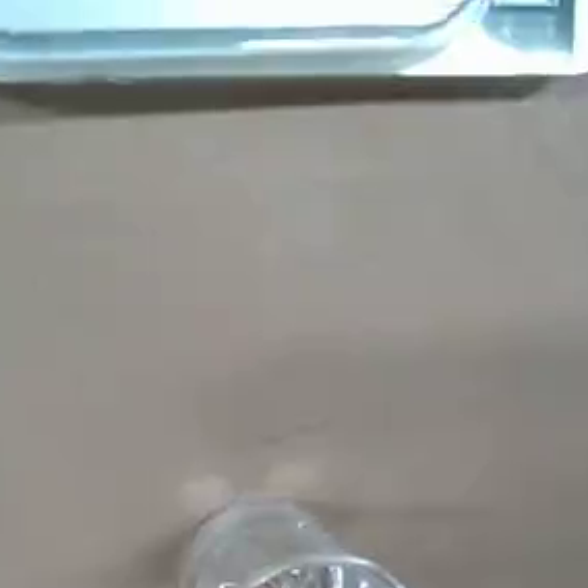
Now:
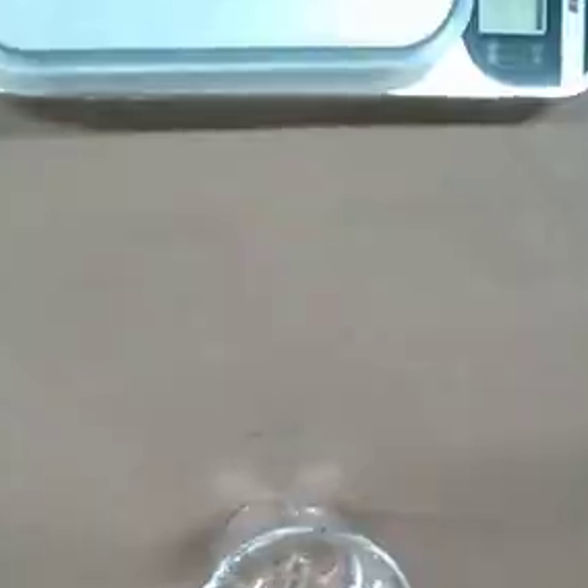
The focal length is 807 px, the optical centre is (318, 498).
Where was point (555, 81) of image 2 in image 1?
[567, 54]
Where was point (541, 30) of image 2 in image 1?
[554, 0]
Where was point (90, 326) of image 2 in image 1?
[78, 334]
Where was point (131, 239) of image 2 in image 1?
[119, 236]
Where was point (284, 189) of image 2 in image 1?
[282, 176]
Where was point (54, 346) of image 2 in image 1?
[41, 358]
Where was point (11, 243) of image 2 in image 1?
out of view
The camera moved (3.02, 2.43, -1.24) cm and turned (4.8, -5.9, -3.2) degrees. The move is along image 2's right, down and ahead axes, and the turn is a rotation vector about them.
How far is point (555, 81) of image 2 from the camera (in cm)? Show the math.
In image 1: (567, 54)
Lens distortion: small
Corrected for the turn = (567, 54) rotated by (-4.8, 5.9, 3.2) degrees = (672, 140)
Shift in x = 672 - 555 = 117 px
Pixels from centre = 672 - 318 = 354 px
Depth = (focal length × move right - pixels from centre × move ahead) / shift = (807 × 3.02 - 354 × (-1.24)) / 117 = (2437.14 - (-438.96)) / 117 = 2876.1 / 117 = 24.6 cm
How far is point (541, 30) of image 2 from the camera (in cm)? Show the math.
In image 1: (554, 0)
Lens distortion: too large to triangulate
Depth ≈ 24.3 cm
